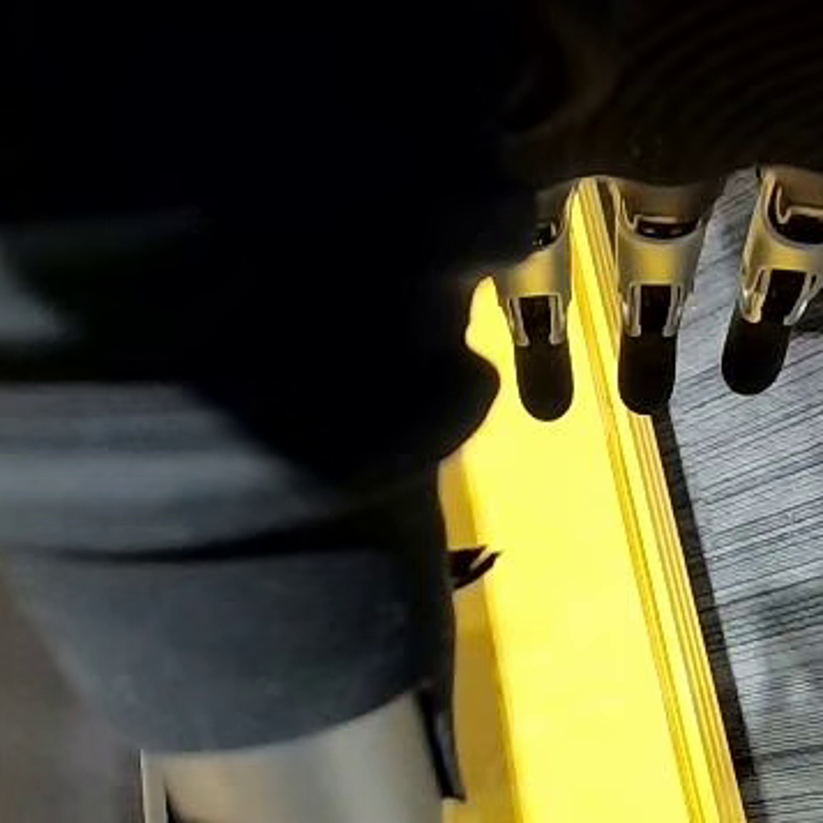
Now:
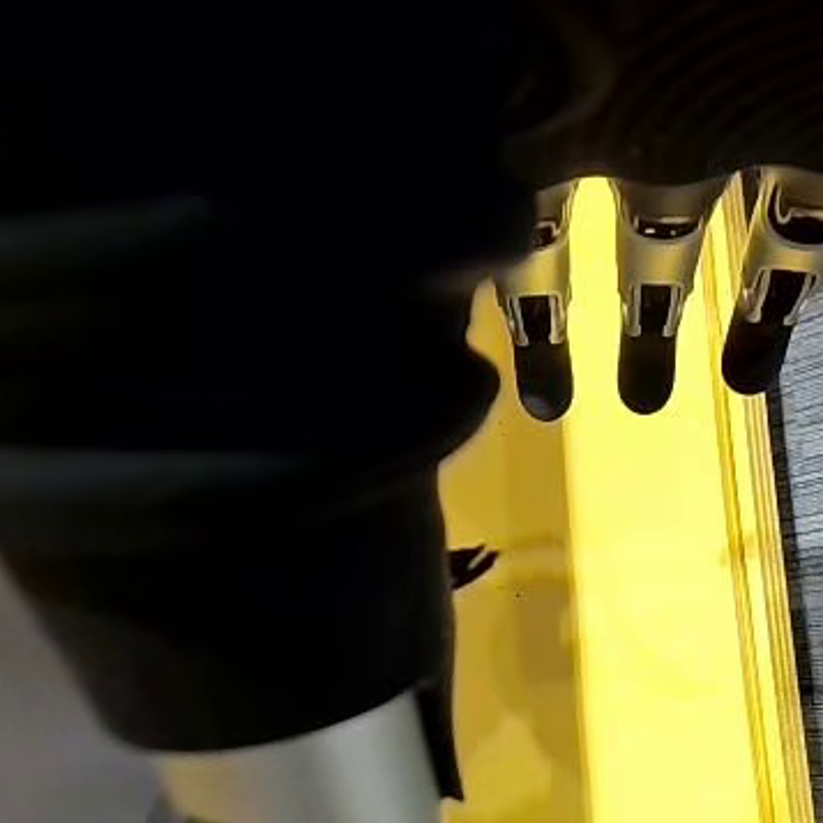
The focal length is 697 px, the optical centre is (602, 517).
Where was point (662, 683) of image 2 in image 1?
[598, 780]
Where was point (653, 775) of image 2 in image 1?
out of view
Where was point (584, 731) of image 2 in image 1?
out of view
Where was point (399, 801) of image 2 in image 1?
on the gripper
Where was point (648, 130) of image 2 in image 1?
on the gripper
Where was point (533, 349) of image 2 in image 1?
on the gripper
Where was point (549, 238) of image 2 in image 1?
on the gripper
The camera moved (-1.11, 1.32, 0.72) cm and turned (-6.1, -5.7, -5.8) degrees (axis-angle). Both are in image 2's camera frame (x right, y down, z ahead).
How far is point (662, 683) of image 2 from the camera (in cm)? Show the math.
Match in image 1: (598, 780)
Lens distortion: small
Without the rotation = (598, 780) rotated by (6.1, 5.7, 5.8) degrees = (644, 701)
Parallax in x = 644 - 662 = -18 px
Pixels from centre = 644 - 602 = 42 px
Depth = (focal length × move right - pixels from centre × move ahead) / parallax = (697 × (-1.11) - 42 × 0.72) / (-18) = (-773.67 - 30.24) / (-18) = -803.91 / (-18) = 44.7 cm
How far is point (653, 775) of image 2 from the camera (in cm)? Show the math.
Match in image 1: out of view, so can't triangulate
Depth by eye ≈ 44.0 cm
